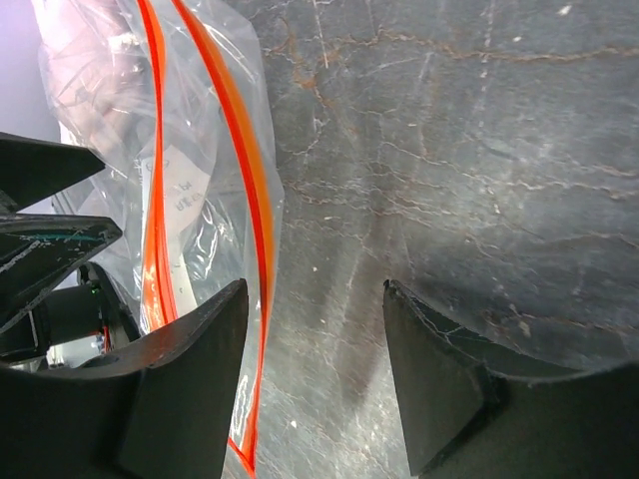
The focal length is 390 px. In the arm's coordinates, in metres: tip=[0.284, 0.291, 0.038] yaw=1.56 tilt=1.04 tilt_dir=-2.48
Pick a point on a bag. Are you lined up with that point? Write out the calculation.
Bag: at (154, 84)
Where the gripper would land, going straight down: (362, 272)
Gap right in the picture ≈ -0.199 m
Gap up in the picture ≈ 0.111 m
Picture right, in the arm's axes = (cos(yaw), sin(yaw)) = (cos(1.56), sin(1.56)) = (0.011, 1.000)
Picture up, in the arm's axes = (-sin(yaw), cos(yaw)) = (-1.000, 0.011)
Move = gap right × picture right + gap up × picture up = -0.199 × (0.011, 1.000) + 0.111 × (-1.000, 0.011) = (-0.113, -0.198) m
Target = tip + move = (0.284, 0.291) + (-0.113, -0.198) = (0.171, 0.093) m
Distance to move = √((-0.113)² + (-0.198)²) = 0.228 m
Lined up (within 0.02 m)? 0.228 ≥ 0.02, so no
